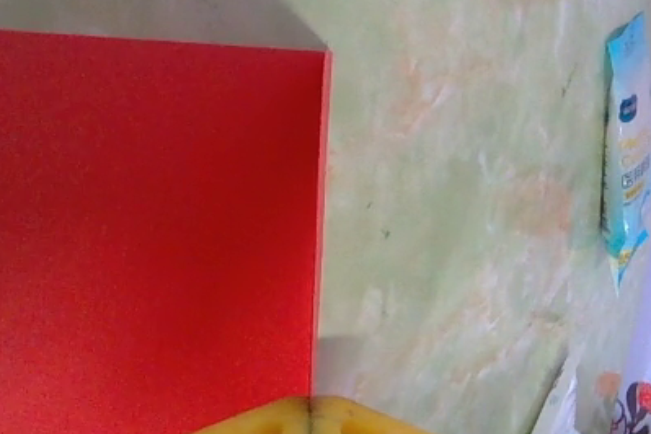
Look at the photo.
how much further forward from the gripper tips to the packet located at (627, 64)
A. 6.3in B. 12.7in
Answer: B. 12.7in
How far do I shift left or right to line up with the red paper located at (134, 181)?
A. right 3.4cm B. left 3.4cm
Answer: B. left 3.4cm
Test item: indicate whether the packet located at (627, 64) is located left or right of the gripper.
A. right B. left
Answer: A. right
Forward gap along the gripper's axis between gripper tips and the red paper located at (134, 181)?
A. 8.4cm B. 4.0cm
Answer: B. 4.0cm
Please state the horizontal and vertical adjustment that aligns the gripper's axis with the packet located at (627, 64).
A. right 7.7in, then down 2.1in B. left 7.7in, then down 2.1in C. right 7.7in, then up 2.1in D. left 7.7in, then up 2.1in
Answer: A. right 7.7in, then down 2.1in
